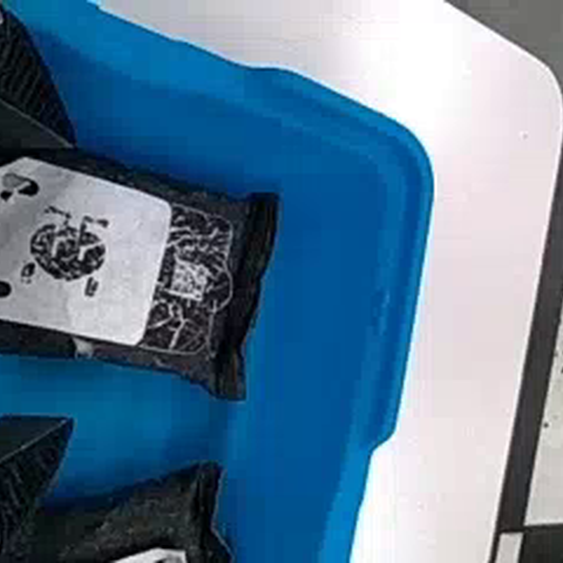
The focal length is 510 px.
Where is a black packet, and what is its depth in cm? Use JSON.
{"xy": [198, 313], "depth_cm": 20.1}
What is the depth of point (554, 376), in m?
1.58
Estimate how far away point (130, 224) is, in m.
0.19
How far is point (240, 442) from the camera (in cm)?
23.9
